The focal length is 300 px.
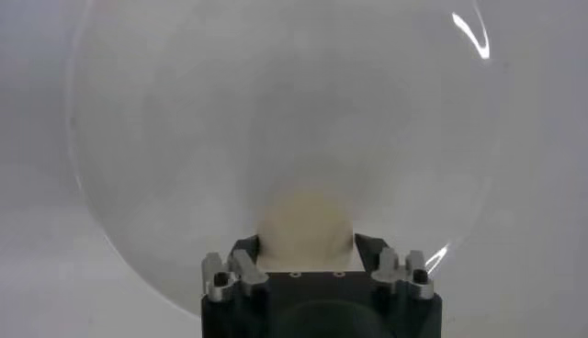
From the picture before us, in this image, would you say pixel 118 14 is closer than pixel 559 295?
Yes

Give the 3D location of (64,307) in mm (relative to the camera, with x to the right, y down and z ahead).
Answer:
(-165, 94, 213)

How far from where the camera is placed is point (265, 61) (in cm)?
21.6

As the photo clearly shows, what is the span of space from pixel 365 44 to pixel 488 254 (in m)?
0.232

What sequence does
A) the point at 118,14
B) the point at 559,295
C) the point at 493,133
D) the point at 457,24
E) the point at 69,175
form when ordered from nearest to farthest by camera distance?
1. the point at 118,14
2. the point at 69,175
3. the point at 457,24
4. the point at 493,133
5. the point at 559,295

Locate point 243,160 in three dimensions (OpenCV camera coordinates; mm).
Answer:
(-39, -11, 223)

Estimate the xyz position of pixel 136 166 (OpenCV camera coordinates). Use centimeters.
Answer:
(-10.7, -0.5, 20.2)

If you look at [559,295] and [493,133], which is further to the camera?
[559,295]

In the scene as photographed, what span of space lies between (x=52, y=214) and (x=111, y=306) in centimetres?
7.8

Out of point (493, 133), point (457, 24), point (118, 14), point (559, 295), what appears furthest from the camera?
point (559, 295)

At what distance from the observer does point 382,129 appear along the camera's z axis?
24.4cm

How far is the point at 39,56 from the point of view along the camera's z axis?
0.189 metres

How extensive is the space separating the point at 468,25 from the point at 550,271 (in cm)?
27.4

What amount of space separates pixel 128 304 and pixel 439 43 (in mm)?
309

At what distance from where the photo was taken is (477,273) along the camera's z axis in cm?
29.5

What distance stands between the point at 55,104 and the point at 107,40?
0.189 feet

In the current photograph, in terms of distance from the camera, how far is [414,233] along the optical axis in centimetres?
26.3

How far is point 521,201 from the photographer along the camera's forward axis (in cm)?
29.2

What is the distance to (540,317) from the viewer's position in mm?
326

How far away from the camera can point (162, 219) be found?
21.2 cm

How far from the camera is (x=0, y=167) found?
0.193 m

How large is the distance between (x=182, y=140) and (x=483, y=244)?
0.938 ft

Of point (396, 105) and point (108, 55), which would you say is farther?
point (396, 105)
